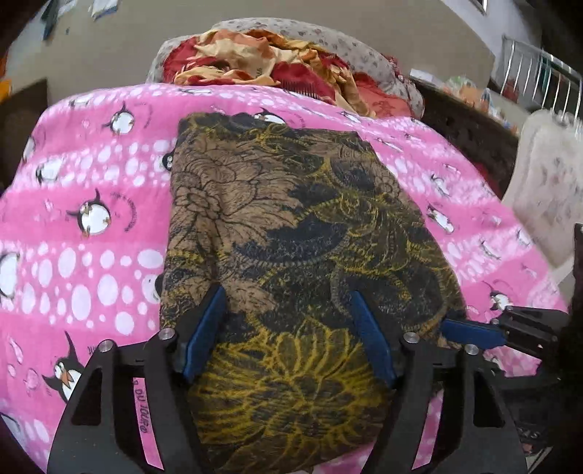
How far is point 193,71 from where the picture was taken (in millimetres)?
354

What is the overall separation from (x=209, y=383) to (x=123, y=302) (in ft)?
0.264

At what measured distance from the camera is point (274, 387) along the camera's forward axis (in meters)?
0.074

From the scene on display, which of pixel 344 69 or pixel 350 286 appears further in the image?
pixel 344 69

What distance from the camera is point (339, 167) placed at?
199 millimetres

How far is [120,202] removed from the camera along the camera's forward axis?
15.6cm

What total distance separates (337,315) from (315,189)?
0.329ft

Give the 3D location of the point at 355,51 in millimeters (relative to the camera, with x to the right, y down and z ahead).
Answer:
(305, -846, 713)

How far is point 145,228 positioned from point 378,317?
16.4 centimetres

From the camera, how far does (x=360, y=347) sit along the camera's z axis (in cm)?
8.9

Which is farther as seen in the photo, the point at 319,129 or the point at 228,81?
the point at 228,81

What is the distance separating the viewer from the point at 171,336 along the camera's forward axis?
0.068 meters

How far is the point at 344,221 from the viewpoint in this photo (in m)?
0.152

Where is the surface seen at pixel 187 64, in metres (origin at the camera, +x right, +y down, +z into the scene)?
(-0.273, -0.472, 0.425)

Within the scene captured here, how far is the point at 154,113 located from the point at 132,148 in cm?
5.4

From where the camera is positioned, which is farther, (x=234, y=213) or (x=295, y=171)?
(x=295, y=171)

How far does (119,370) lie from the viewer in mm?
54
